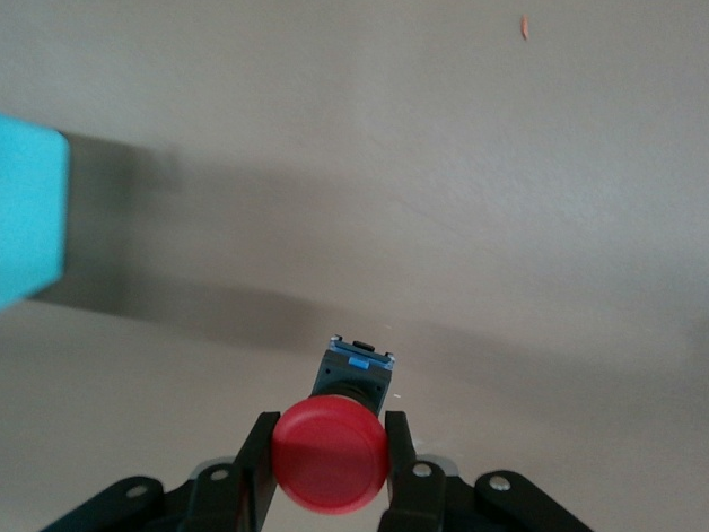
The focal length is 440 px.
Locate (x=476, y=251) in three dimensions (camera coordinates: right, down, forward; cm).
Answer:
(7.8, -0.9, 27.6)

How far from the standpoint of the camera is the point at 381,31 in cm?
25.0

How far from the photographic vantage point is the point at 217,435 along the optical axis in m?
0.30

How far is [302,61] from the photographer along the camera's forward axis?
0.834 feet

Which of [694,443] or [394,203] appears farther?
[694,443]

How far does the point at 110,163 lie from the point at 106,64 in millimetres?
56

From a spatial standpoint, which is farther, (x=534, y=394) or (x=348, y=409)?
(x=534, y=394)

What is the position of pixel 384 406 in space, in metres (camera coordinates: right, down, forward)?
(0.021, 0.096, 0.298)

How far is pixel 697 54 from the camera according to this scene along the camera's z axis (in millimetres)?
252

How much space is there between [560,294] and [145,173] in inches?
10.73

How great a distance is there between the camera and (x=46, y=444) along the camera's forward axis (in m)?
0.30

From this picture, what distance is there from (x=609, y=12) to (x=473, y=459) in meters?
0.29

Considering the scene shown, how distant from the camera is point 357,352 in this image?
0.19m

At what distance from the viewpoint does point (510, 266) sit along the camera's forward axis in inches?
10.95

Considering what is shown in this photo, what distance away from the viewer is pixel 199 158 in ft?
0.87

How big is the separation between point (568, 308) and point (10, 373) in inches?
14.73

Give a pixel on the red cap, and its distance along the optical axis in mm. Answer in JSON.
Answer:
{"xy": [330, 454], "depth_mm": 134}

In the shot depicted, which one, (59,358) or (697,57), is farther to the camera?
(59,358)
